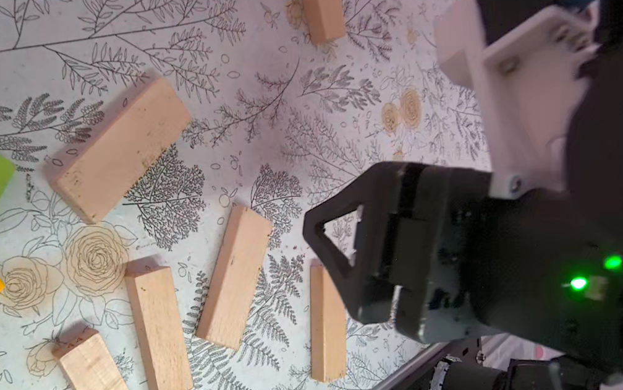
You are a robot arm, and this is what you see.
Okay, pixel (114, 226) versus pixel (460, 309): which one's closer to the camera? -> pixel (460, 309)
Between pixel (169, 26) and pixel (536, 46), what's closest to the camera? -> pixel (536, 46)
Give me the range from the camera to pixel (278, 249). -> 32.0 centimetres
